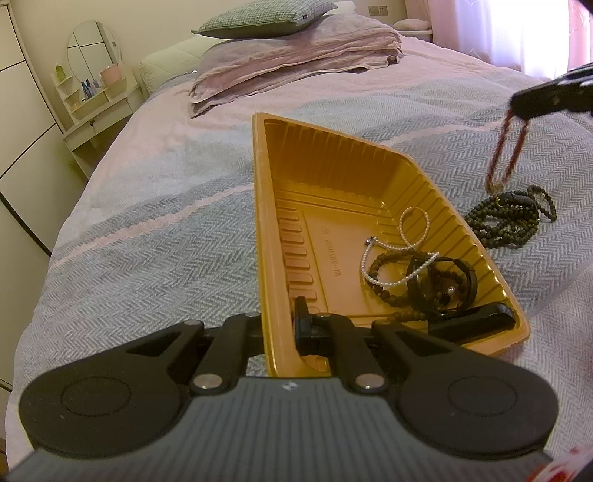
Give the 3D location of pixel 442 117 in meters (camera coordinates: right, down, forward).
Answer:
(0.285, -0.222, 0.427)

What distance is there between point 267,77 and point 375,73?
330 millimetres

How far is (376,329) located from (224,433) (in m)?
0.061

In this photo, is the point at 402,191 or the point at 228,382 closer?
the point at 228,382

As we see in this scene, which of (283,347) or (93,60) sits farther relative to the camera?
(93,60)

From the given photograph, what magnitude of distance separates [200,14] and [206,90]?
125.6cm

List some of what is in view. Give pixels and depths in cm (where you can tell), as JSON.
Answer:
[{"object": "tray", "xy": [333, 207], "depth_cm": 29.5}, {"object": "red bead bracelet", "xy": [506, 156]}]

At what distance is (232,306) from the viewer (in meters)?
0.276

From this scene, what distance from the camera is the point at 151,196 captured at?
46.9cm

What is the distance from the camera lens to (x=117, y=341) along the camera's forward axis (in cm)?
26.2

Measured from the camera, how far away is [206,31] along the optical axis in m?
0.753

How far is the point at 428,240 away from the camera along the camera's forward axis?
0.263 m

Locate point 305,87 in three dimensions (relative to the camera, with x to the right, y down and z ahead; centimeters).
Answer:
(4.3, -41.5, 69.4)

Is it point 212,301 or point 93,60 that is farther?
point 93,60

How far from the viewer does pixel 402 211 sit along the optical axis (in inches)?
12.05

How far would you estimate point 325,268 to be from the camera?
9.07 inches

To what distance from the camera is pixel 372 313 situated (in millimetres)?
210

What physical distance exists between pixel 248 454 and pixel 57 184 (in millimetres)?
2073
